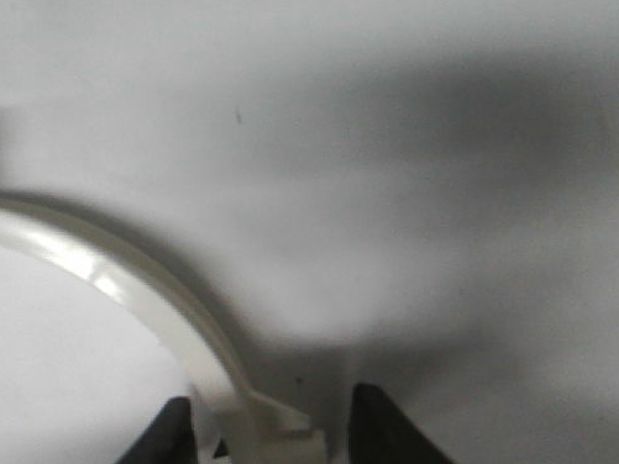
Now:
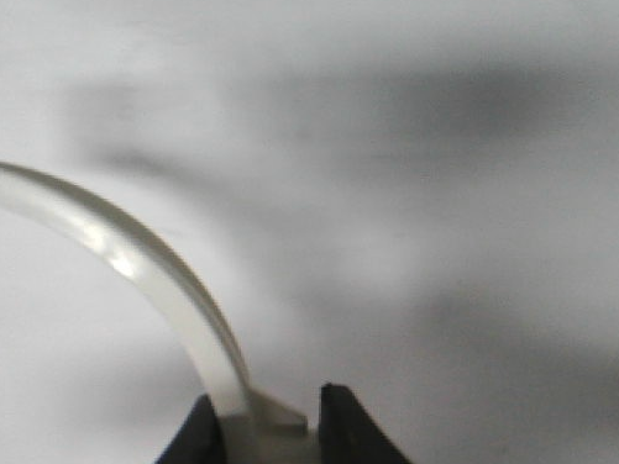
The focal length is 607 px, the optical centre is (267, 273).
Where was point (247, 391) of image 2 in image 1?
moved
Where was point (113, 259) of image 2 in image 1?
moved
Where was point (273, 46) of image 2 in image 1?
out of view
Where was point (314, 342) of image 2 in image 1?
out of view
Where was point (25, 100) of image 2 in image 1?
out of view
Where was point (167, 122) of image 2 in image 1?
out of view
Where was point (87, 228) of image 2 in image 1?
moved
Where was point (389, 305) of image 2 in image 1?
out of view
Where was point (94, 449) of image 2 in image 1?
out of view
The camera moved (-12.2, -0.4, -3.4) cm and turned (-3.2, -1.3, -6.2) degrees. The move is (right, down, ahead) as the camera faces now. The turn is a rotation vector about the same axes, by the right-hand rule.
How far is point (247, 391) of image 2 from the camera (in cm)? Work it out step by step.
Same point in image 1: it moved, so can't triangulate
Depth by eye ~ 10.4 cm
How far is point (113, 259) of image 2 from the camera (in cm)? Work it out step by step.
Same point in image 1: it moved, so can't triangulate
Depth by eye ~ 9.9 cm
